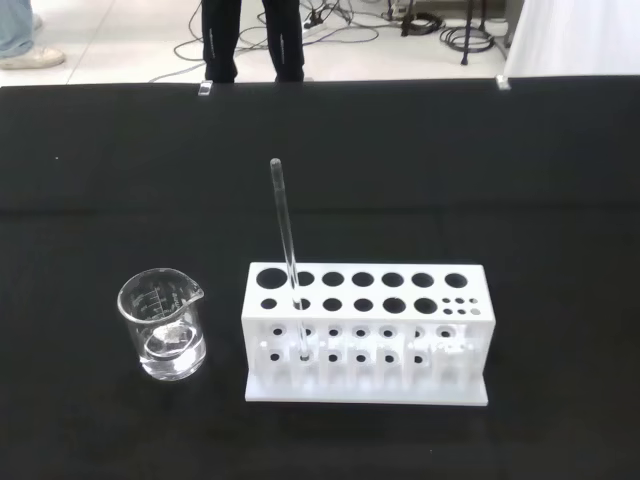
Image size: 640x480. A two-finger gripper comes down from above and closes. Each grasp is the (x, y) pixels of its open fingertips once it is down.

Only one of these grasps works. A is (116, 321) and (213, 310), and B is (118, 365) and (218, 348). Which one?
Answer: A

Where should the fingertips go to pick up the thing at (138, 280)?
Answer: [[116, 328], [212, 299]]

